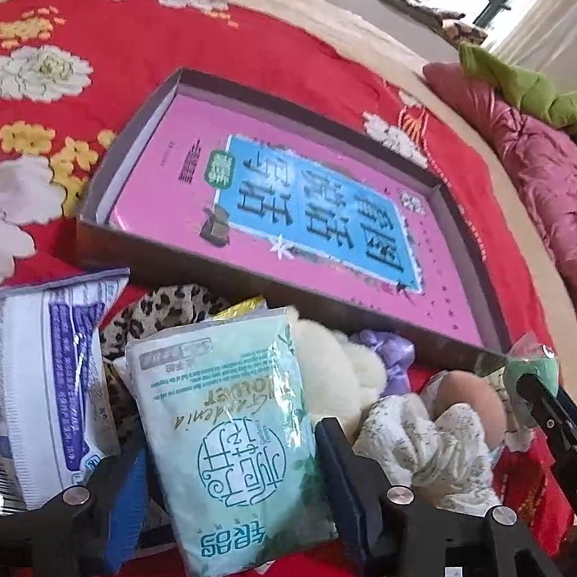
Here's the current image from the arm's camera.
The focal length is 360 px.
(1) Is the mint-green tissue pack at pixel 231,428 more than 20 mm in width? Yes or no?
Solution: yes
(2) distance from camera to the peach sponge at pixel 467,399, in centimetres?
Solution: about 16.2 cm
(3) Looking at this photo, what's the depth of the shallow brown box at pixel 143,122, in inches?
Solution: about 8.4 in
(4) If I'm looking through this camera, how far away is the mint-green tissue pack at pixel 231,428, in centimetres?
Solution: about 9.9 cm
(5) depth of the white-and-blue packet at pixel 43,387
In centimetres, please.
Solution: about 9.9 cm
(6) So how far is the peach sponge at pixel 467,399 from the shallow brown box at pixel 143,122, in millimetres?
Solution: about 263 mm
